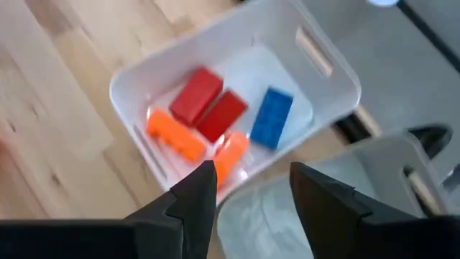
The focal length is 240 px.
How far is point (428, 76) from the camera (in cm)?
130.8
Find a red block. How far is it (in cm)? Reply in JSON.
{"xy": [200, 92], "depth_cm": 24.6}
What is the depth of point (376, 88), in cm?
126.3
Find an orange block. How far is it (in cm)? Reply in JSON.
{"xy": [165, 128], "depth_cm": 23.5}
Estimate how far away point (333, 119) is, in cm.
25.7
